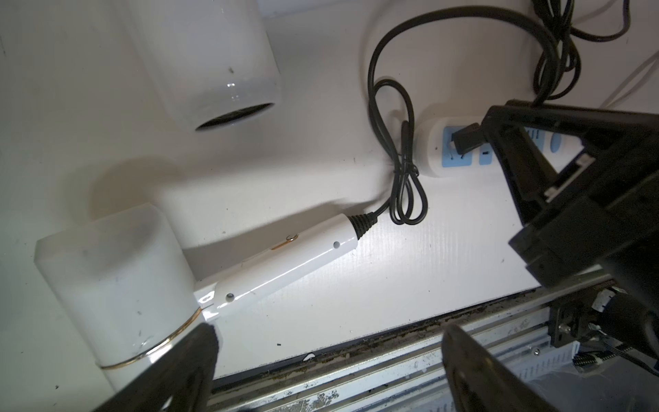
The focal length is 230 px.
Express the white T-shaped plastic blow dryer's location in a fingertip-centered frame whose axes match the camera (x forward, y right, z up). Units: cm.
(8.5, -3.9, 0.7)
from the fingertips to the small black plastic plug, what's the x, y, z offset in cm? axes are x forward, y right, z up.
(10.5, 12.1, 10.4)
